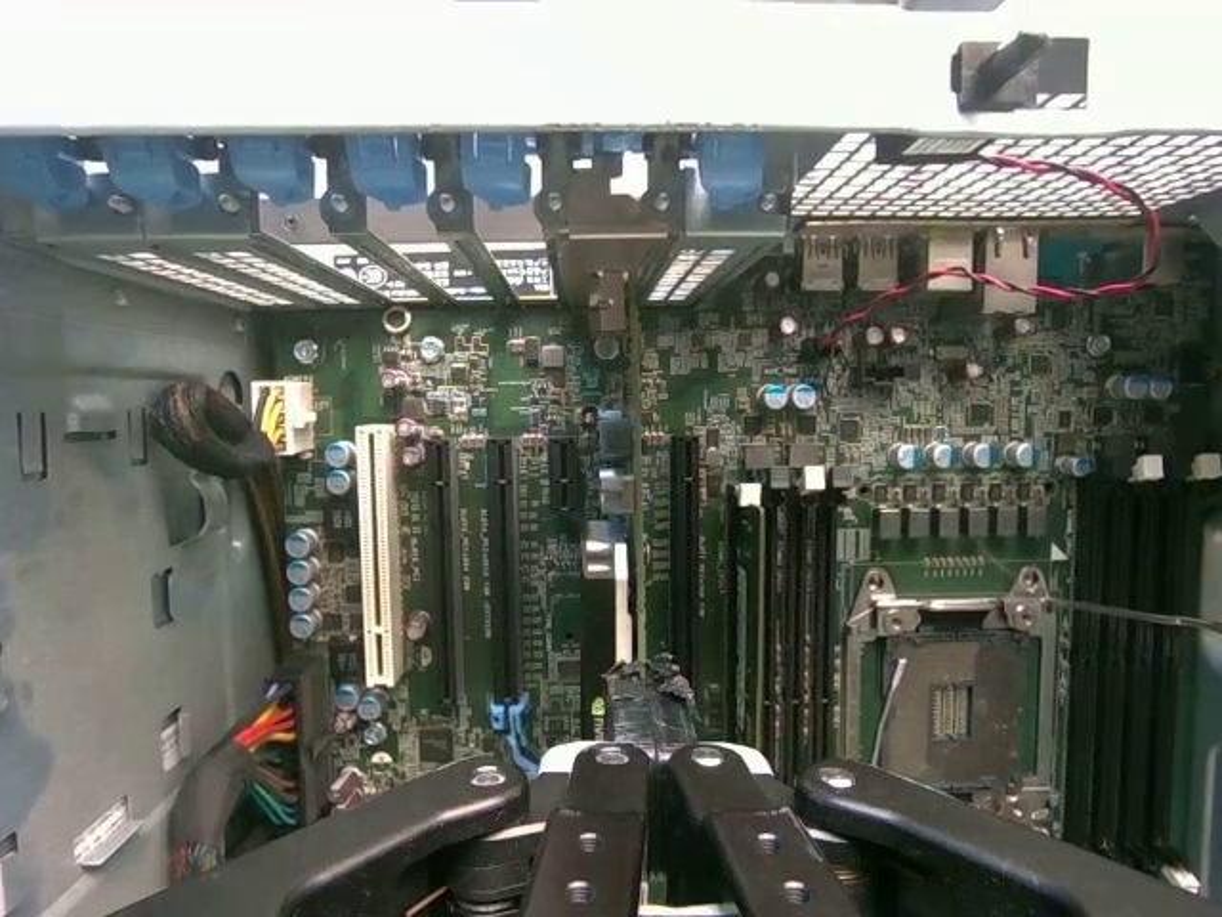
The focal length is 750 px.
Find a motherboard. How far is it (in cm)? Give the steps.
Pixel: (837, 520)
Endpoints: (290, 559), (1075, 541)
Apparent span = √((1075 − 290)² + (559 − 541)²) = 785 px
Physical span ≈ 27.3 cm
Depth = focal length × physical span ÷ apparent span = 750 × 27.3 ÷ 785 = 26.1 cm
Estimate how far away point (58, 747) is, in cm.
15.6
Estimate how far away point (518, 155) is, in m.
0.131
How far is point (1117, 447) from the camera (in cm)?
26.1
